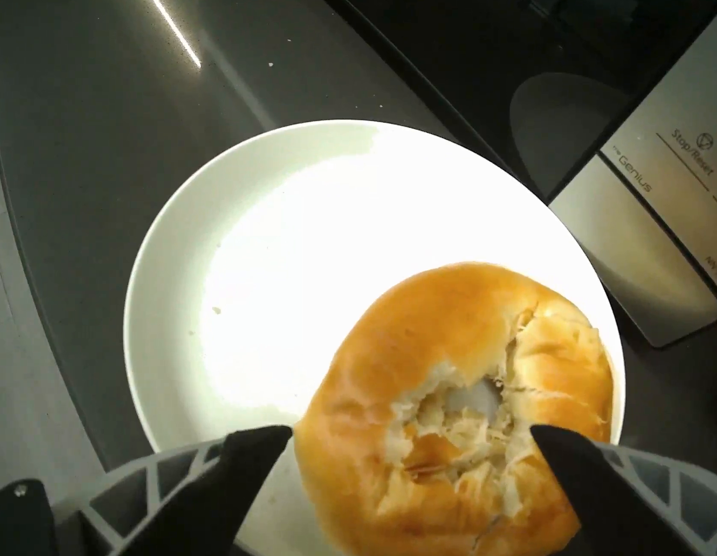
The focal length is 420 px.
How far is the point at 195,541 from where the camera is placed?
7.5cm

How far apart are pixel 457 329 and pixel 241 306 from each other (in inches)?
3.06

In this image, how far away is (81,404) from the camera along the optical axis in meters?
0.13

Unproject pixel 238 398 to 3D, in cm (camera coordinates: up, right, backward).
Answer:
(-3.8, -4.0, -13.5)

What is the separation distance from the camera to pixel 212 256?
0.16 meters

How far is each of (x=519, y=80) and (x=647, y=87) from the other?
0.06 m

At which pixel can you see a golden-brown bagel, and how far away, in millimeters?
[457,423], 112 millimeters

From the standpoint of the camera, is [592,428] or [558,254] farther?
[558,254]

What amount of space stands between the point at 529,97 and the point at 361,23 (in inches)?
5.06

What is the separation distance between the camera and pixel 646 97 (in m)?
0.14

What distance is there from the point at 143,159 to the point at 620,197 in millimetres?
200

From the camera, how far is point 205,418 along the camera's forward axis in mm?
127

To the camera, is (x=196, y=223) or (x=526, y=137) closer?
(x=196, y=223)

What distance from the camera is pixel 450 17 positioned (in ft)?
0.65

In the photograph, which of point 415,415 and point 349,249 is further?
point 349,249

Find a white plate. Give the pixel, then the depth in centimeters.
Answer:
(285, 262), 16.5 centimeters

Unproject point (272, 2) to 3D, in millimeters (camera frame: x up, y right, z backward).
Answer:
(175, -57, -263)

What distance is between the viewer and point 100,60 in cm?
20.8

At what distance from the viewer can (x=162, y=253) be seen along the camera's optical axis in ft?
0.47
